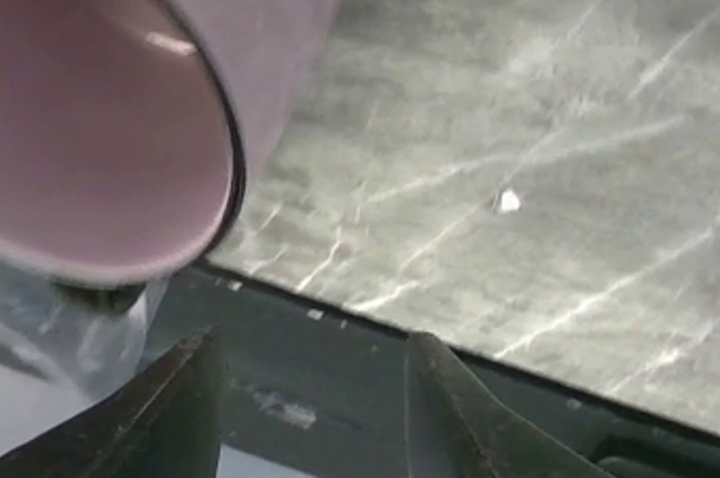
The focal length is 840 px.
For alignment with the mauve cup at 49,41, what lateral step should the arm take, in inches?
2.6 in to the left, roughly.

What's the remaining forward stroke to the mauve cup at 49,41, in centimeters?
That'd be 8.4 cm.

